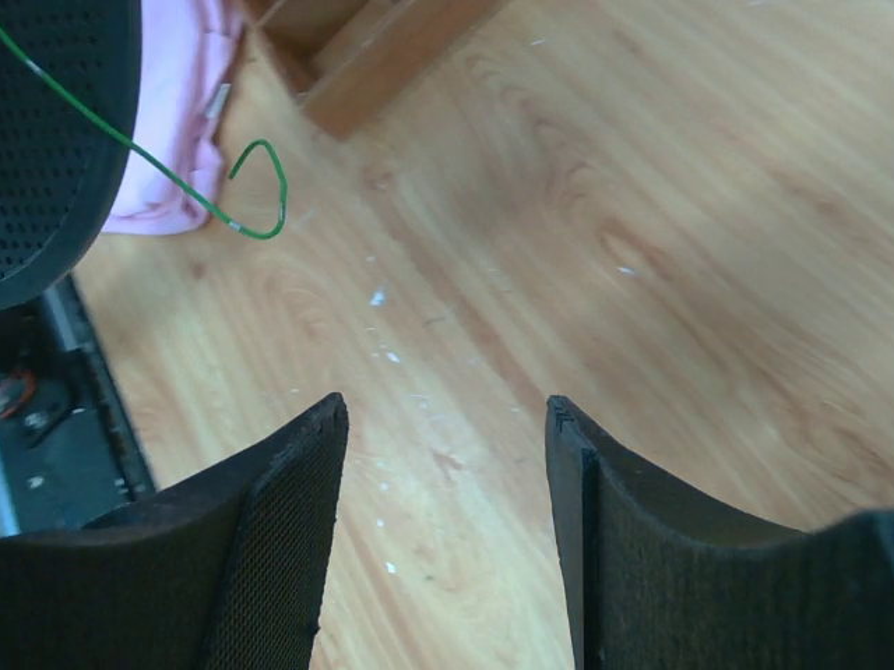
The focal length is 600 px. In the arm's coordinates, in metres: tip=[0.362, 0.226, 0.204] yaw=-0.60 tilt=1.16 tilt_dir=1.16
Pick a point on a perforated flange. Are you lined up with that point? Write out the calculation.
Perforated flange: at (2, 166)
Going straight down, the gripper lands at: (601, 451)
Offset right in the image ~ -0.094 m
Offset up in the image ~ 0.057 m
Image right, in the arm's axes = (cos(yaw), sin(yaw)) = (cos(-0.60), sin(-0.60)) = (0.825, -0.565)
Image up, in the arm's axes = (-sin(yaw), cos(yaw)) = (0.565, 0.825)
Move = offset right * image right + offset up * image up = -0.094 * (0.825, -0.565) + 0.057 * (0.565, 0.825) = (-0.045, 0.100) m
Target = tip + move = (0.362, 0.226) + (-0.045, 0.100) = (0.317, 0.326) m
Distance to move = sqrt((-0.045)**2 + 0.100**2) = 0.110 m
Lined up (within 0.02 m)? 0.110 >= 0.02, so no
